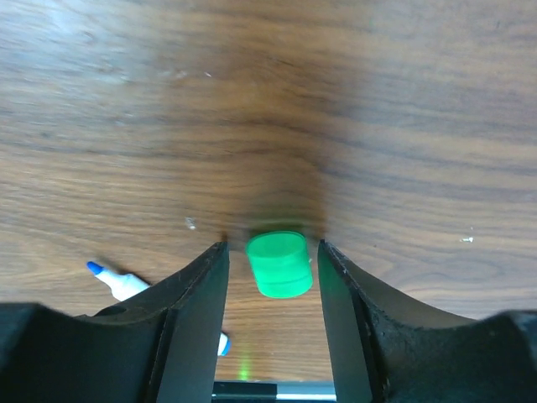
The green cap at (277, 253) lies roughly 11 mm from the fingertips.
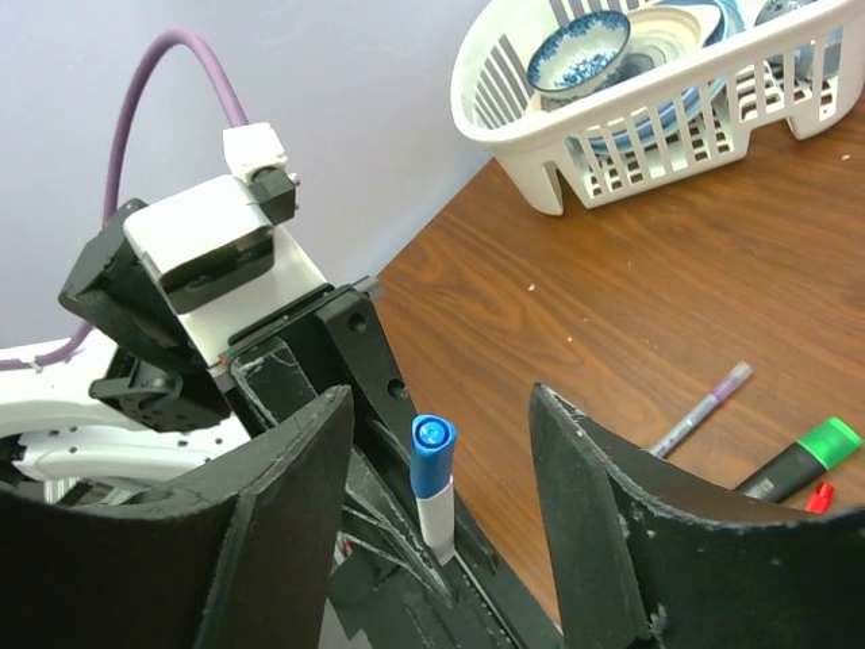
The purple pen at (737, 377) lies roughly 381 mm from the fingertips.
